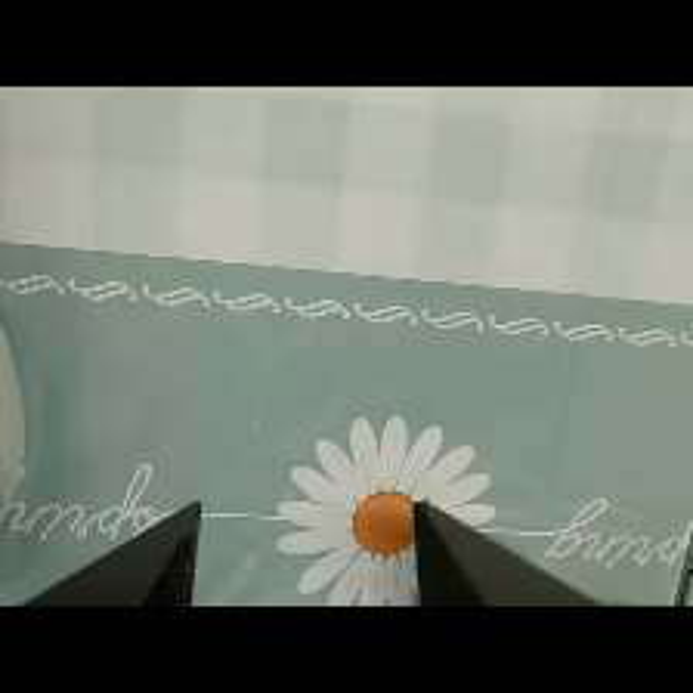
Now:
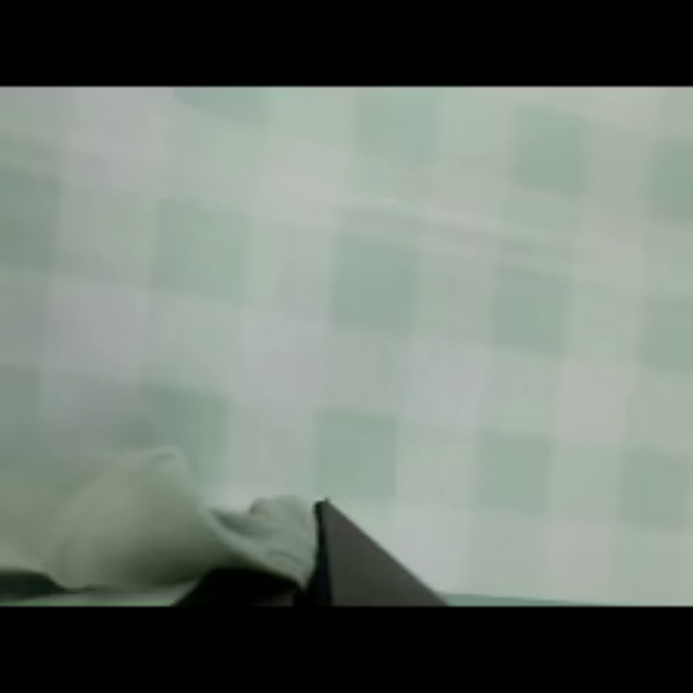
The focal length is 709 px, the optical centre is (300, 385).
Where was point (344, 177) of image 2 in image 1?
out of view
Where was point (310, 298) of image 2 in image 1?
out of view
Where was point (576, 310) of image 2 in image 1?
out of view
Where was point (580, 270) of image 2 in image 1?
out of view
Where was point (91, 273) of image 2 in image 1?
out of view
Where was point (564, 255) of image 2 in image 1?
out of view
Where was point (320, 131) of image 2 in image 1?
out of view
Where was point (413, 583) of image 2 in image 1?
on the gripper
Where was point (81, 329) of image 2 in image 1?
out of view
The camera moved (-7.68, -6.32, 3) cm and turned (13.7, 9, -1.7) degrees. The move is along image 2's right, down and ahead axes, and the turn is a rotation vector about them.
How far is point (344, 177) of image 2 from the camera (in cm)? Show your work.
Same point in image 1: out of view, so can't triangulate
Estimated depth ≈ 33.2 cm
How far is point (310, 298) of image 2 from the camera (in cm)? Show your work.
Same point in image 1: out of view, so can't triangulate
Estimated depth ≈ 32.9 cm
